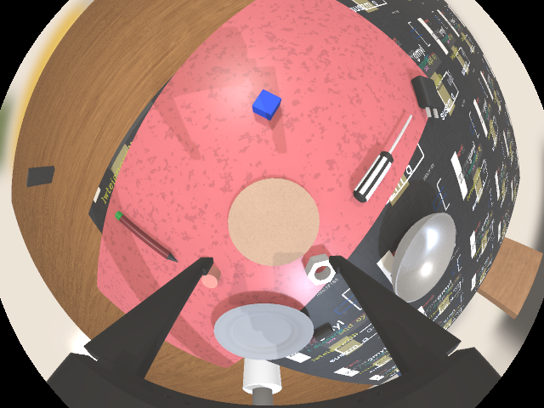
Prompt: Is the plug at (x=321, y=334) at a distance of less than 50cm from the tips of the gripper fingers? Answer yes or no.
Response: Yes.

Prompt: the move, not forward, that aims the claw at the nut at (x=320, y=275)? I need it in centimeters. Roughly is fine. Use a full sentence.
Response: To line the gripper up with the nut at (x=320, y=275), it should move 6cm right and 7cm down.

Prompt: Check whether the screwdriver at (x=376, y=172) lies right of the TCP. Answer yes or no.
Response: Yes.

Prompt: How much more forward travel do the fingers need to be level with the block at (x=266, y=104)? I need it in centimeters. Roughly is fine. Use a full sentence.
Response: In the gripper's forward direction, the gap from the tips to the block at (x=266, y=104) measures 6cm.

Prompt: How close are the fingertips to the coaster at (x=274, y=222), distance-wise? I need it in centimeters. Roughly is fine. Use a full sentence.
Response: The coaster at (x=274, y=222) is located 8cm from the end effector's fingertips.

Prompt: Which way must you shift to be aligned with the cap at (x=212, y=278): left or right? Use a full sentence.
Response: To reach the cap at (x=212, y=278), the hand has to go left.

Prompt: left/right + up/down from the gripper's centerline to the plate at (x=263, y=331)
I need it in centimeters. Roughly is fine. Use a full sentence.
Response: You point straight at the plate at (x=263, y=331) after moving 1cm left and 17cm down.

